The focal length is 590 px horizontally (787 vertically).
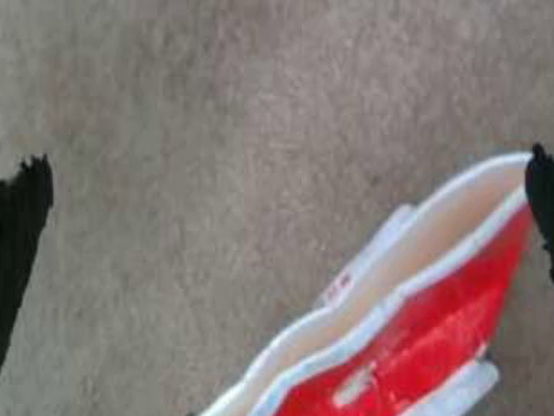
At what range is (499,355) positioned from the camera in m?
0.278

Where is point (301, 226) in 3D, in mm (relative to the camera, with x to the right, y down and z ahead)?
(12, 7, 312)

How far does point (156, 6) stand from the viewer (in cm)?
34.7

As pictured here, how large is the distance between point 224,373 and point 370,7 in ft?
0.548

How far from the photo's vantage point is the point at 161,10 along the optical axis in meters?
0.346

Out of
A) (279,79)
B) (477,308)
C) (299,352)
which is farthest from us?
(279,79)

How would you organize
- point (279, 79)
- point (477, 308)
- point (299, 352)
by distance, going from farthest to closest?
1. point (279, 79)
2. point (477, 308)
3. point (299, 352)

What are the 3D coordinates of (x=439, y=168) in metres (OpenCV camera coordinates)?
(0.078, -0.015, 0.288)

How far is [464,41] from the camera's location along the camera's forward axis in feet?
0.937

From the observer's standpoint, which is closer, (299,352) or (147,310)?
(299,352)

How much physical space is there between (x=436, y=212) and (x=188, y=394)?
18.1cm

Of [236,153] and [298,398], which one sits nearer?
[298,398]

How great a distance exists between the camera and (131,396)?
343 mm

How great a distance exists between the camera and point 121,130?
352mm

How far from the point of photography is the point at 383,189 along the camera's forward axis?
0.297 meters

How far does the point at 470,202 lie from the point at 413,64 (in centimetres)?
10.3

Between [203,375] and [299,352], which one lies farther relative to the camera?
[203,375]

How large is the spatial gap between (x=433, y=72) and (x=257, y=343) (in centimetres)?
13.9

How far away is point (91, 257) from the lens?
356mm

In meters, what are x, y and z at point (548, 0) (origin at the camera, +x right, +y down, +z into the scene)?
(0.125, -0.072, 0.274)

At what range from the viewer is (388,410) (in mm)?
273

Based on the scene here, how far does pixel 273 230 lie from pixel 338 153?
47 millimetres

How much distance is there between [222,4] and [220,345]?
5.71 inches
